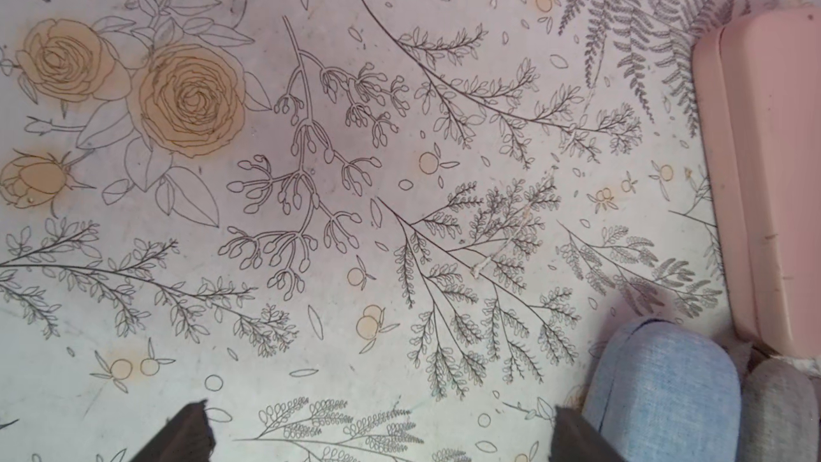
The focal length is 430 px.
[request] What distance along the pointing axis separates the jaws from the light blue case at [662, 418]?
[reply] 5.5 cm
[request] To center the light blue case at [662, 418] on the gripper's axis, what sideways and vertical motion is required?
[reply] 11.3 cm right; 7.8 cm down
